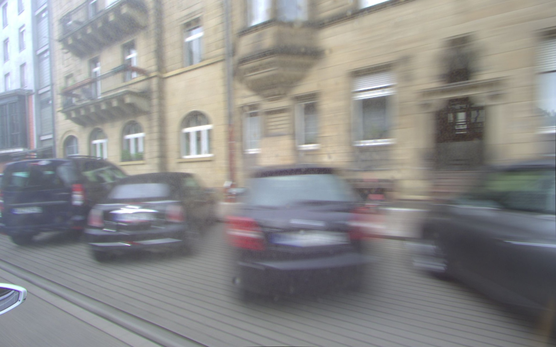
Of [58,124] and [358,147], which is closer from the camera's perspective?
[358,147]

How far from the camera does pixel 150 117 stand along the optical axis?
509 inches

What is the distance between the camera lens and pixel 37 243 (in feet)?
20.1

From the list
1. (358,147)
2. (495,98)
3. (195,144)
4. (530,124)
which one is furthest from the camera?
(195,144)

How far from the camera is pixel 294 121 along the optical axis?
9.50 metres

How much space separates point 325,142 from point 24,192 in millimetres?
7370

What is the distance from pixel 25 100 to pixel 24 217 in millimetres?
22042

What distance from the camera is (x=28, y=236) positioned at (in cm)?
631

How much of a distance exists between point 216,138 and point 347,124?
5.33m

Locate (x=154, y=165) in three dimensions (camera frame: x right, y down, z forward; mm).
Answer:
(-5582, -582, 12823)

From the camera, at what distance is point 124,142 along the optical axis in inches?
567

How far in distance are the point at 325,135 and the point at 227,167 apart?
13.8 feet

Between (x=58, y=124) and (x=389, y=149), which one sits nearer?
(x=389, y=149)

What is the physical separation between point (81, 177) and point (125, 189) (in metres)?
2.01

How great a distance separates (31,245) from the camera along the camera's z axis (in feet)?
19.8

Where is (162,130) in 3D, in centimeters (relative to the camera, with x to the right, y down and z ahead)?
(-519, -210, 1277)

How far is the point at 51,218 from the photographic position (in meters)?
5.70

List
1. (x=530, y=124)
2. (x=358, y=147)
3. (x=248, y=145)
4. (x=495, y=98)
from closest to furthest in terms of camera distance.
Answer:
1. (x=530, y=124)
2. (x=495, y=98)
3. (x=358, y=147)
4. (x=248, y=145)

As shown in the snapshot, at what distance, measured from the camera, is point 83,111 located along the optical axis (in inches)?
565

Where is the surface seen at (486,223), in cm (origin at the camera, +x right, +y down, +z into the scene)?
(195, 40, 266)

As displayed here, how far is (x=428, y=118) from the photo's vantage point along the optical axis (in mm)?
7431

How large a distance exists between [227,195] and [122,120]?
751 centimetres
